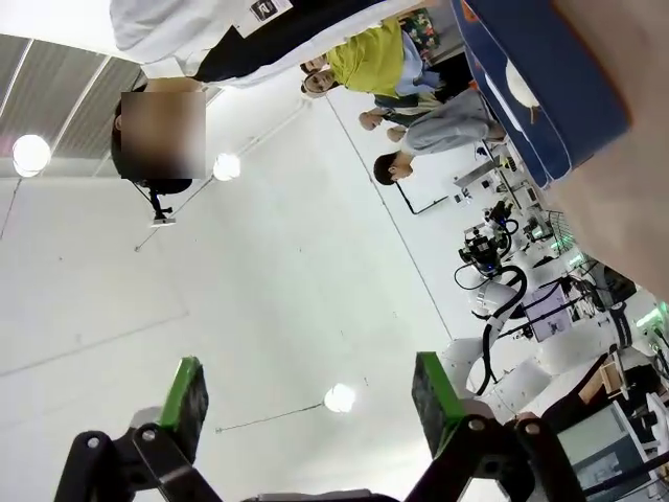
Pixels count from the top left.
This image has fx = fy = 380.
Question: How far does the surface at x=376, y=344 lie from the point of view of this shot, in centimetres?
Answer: 489.2

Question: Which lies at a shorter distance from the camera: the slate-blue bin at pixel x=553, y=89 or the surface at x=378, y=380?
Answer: slate-blue bin at pixel x=553, y=89

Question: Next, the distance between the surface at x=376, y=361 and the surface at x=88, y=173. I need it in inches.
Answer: 173.3

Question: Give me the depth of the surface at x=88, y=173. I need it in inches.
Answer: 149.1

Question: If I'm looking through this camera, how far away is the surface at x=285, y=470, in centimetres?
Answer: 447.5

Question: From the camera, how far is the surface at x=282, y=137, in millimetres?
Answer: 4986

